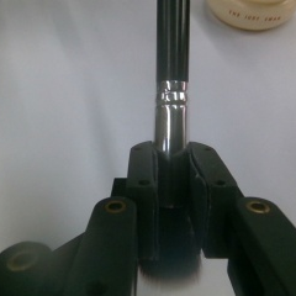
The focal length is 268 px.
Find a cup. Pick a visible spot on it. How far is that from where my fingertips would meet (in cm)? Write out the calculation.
Where the fingertips would meet: pixel (167, 167), depth ≈ 11.2 cm
Cup: pixel (254, 12), depth ≈ 26.6 cm
Ahead = object depth - fingertip depth = 26.6 - 11.2 = 15.4 cm
Right of the fingertips ≈ 10.0 cm
Down from the fingertips ≈ -14.4 cm
Straight-line distance = √(ahead² + right² + down²) = √(15.4² + 10.0² + (-14.4)²) = 23.3 cm
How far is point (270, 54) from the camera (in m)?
0.27
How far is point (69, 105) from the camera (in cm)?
24.7
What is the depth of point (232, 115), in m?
0.24
